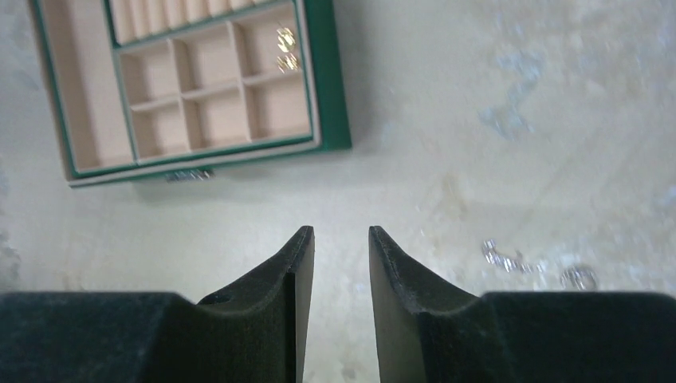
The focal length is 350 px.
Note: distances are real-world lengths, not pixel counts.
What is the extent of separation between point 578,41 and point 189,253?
0.354 meters

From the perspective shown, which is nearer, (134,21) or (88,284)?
(134,21)

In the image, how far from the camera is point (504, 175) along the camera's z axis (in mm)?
244

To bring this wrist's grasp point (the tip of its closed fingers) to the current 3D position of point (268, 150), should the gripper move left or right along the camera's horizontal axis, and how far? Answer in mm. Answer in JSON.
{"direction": "left", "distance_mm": 48}

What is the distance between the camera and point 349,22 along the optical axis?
10.18 inches

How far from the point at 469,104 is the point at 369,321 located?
0.186 meters

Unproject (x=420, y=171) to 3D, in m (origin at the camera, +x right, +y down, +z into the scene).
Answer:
(0.057, -0.019, 0.260)

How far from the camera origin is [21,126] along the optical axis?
0.369 metres

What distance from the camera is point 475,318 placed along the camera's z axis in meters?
0.038

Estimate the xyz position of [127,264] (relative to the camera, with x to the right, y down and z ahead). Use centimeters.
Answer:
(-22.3, 6.9, 35.4)

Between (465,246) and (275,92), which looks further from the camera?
(465,246)

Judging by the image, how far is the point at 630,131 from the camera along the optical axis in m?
0.219

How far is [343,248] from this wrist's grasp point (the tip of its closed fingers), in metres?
0.139

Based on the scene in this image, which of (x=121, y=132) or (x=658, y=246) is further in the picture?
(x=121, y=132)

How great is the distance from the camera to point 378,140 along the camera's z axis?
265 millimetres

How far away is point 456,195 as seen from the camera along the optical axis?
255 millimetres

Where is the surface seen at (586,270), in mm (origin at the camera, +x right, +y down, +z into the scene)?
(168, 50, 237)

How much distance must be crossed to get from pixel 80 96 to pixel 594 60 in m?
0.383

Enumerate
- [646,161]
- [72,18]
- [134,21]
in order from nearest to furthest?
1. [646,161]
2. [134,21]
3. [72,18]

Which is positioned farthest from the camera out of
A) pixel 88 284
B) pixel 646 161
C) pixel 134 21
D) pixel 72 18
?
pixel 88 284

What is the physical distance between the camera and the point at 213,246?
0.321m

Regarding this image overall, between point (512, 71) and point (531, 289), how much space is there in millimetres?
154

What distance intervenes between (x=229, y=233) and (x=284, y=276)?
24.2 cm

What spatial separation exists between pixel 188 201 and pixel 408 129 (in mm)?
210

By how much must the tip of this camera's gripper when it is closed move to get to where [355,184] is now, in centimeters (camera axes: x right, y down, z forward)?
(1.0, -2.5, 12.5)

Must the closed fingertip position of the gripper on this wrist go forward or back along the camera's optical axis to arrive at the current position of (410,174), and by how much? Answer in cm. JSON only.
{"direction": "forward", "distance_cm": 11.2}

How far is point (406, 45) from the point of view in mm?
250
